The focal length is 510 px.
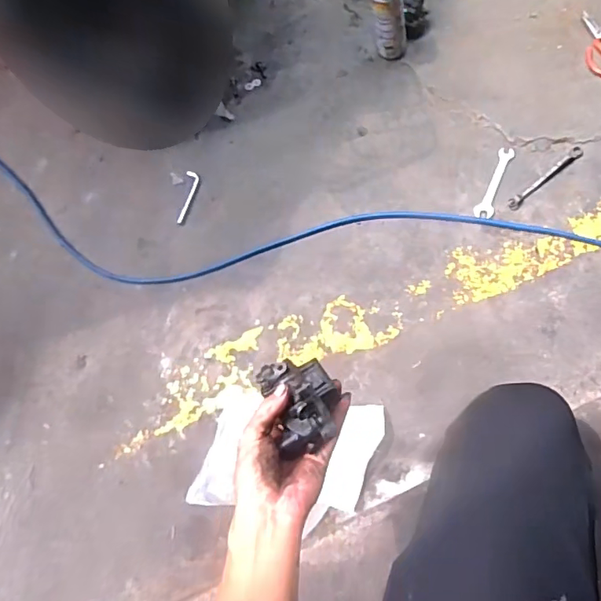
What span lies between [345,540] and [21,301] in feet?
2.63

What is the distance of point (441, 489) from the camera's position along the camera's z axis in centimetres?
47.2

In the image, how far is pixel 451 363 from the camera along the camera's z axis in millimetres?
871

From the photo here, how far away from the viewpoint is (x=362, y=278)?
962 mm

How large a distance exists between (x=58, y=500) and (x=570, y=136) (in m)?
1.16

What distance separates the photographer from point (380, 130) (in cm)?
103.3

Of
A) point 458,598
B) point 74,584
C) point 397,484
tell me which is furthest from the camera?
point 74,584

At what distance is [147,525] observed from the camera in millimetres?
927

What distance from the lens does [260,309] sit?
3.274 ft

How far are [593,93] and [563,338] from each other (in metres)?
0.51

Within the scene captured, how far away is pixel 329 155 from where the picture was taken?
1046 mm

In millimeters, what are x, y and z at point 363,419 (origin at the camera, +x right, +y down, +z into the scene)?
(118, 206, 872)

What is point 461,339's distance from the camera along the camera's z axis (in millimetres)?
871

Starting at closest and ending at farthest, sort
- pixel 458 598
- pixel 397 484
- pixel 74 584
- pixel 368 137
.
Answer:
pixel 458 598 < pixel 397 484 < pixel 74 584 < pixel 368 137

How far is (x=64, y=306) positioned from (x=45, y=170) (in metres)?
0.32

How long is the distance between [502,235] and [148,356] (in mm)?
700

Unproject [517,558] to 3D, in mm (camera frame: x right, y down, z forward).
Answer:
(193, 229, 418)

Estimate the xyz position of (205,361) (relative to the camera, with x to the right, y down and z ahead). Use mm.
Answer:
(-159, 114, 995)

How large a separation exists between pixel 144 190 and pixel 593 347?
36.72 inches

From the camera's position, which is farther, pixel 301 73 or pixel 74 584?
pixel 301 73

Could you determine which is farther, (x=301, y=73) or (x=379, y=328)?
(x=301, y=73)

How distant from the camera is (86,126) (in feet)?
4.06

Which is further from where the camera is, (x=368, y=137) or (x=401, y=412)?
(x=368, y=137)
